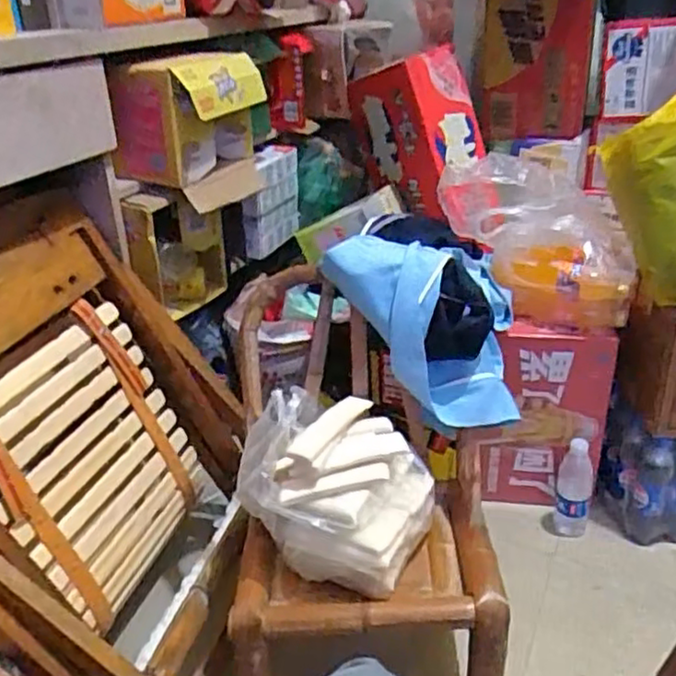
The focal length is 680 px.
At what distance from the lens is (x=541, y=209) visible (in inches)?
45.96

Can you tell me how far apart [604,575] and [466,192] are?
2.553ft

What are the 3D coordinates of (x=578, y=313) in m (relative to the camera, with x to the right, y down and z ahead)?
(0.433, -0.044, 1.211)

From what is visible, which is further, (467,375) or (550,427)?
(550,427)

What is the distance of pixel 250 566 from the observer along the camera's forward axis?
0.963 meters

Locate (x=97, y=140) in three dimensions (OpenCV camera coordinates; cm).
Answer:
(-39.0, -32.0, 108.8)

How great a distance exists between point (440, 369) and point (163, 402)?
20.14 inches

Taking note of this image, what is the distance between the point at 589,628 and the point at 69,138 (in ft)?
3.815

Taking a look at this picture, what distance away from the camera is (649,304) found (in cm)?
111.3

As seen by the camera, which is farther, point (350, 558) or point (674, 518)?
point (674, 518)

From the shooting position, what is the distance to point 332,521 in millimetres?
882

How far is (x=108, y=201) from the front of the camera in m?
1.194

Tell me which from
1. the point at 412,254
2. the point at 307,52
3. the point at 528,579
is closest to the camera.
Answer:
the point at 412,254

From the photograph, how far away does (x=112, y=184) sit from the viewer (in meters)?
1.179

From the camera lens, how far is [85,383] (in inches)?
42.65

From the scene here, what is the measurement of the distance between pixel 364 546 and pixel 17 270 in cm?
65.3

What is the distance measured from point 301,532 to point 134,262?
655mm

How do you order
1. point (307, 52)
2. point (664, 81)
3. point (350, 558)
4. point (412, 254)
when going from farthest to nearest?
1. point (307, 52)
2. point (664, 81)
3. point (412, 254)
4. point (350, 558)

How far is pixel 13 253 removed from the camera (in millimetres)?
1049

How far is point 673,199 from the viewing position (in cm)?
105.9

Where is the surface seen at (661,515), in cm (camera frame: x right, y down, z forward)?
(60.3, 33.0, 126.7)

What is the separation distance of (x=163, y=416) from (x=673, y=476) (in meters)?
0.930

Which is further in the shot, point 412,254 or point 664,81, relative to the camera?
point 664,81
